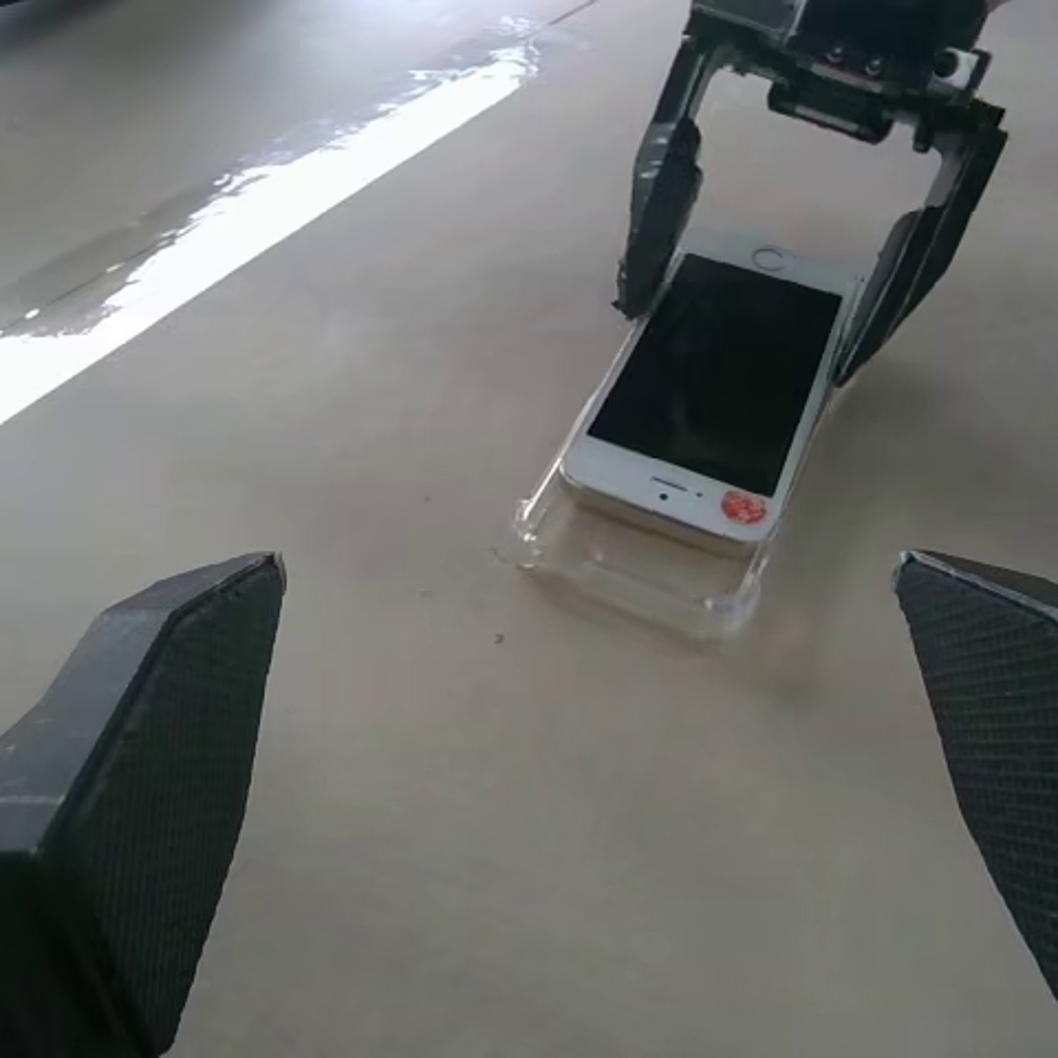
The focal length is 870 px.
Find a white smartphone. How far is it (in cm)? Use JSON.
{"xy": [695, 435], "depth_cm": 22.5}
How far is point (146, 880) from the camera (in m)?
0.07
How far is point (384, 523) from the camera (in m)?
0.21
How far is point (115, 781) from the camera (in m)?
0.06
